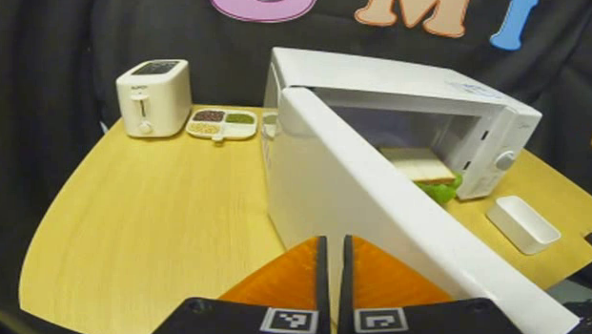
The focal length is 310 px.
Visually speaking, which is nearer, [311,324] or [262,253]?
[311,324]

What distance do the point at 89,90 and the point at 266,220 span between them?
0.659 metres

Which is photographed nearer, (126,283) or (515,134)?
(126,283)

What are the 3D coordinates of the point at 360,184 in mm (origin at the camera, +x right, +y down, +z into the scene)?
(36, 12, 169)

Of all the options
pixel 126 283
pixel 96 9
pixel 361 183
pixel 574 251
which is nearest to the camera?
pixel 361 183

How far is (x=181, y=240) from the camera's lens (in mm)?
400

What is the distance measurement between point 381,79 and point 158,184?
41.2 cm

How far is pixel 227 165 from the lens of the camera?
0.580 metres

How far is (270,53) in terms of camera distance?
0.723m

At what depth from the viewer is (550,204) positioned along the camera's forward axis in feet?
1.723

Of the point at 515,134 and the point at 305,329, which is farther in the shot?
the point at 515,134

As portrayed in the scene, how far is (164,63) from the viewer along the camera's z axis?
62.8 centimetres

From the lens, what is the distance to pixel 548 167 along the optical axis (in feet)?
2.292

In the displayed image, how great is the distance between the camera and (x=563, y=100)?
0.732 meters

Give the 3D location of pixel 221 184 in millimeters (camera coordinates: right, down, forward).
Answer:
(-131, 37, 526)

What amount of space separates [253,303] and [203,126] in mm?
649

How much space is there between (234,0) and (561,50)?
3.406 ft

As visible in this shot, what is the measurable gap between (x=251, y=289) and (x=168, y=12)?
0.779 meters

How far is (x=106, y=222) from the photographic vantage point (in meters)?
0.393

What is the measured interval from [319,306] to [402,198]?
0.284ft

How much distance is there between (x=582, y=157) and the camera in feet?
2.589

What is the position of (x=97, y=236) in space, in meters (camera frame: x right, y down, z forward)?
(-0.290, 0.123, 0.366)

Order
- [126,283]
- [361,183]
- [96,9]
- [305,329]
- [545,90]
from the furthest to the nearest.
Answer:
[545,90]
[96,9]
[126,283]
[361,183]
[305,329]
